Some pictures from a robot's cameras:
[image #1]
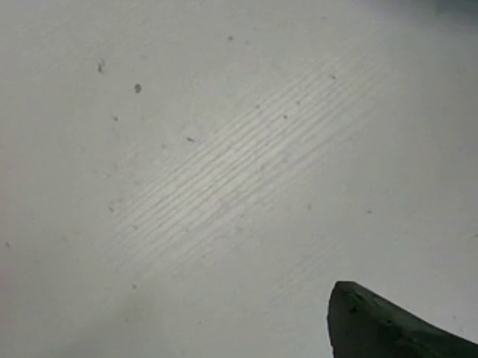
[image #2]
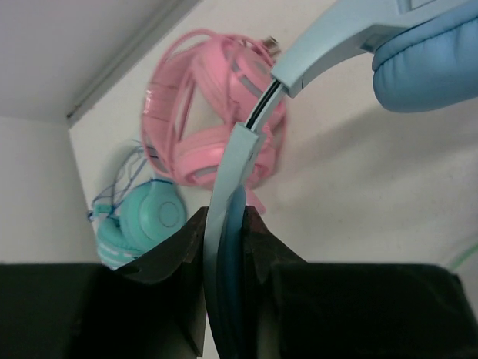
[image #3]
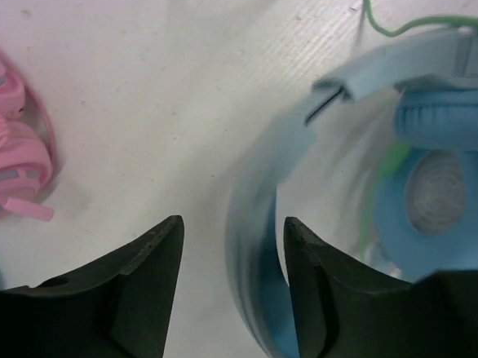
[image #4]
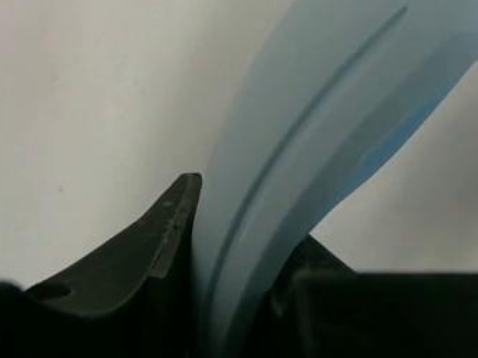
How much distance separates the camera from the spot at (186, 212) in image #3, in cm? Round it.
30 centimetres

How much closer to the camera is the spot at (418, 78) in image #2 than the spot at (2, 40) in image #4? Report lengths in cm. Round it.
25 centimetres

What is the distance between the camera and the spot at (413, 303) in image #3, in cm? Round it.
4 centimetres

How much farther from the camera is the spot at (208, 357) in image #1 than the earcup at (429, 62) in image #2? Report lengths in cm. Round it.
27 centimetres

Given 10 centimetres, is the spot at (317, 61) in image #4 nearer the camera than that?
yes

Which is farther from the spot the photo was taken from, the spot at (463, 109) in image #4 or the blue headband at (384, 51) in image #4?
the spot at (463, 109) in image #4

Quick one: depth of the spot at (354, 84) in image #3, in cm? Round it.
11 centimetres

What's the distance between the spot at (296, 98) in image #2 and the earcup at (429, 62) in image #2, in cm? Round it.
23 centimetres

